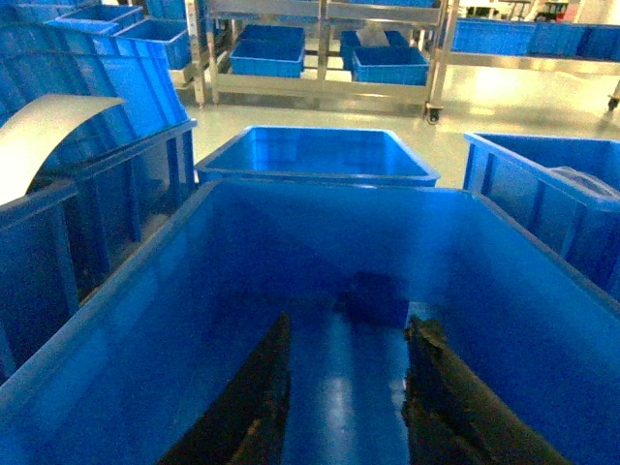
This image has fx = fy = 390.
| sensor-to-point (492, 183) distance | 748 mm |
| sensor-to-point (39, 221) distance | 391 mm |
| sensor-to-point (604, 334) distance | 241 mm |
